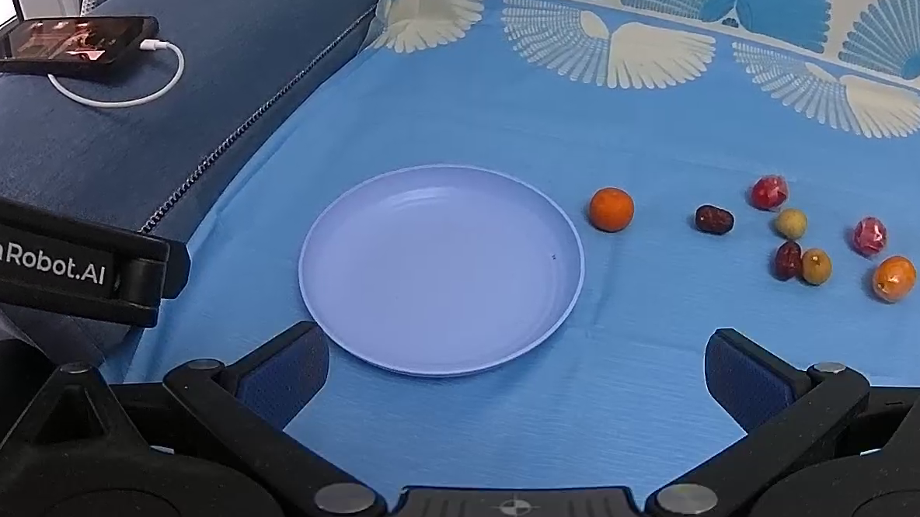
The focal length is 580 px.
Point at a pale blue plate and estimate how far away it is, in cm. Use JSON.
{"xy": [442, 270], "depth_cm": 41.4}
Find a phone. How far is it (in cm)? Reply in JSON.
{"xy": [49, 46], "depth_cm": 33.4}
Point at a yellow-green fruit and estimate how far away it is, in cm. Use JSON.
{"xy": [792, 221], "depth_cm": 44.7}
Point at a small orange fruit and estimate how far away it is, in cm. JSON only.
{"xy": [610, 210], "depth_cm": 45.5}
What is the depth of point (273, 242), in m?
0.427
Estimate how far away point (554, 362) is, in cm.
36.2
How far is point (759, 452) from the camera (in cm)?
6.5
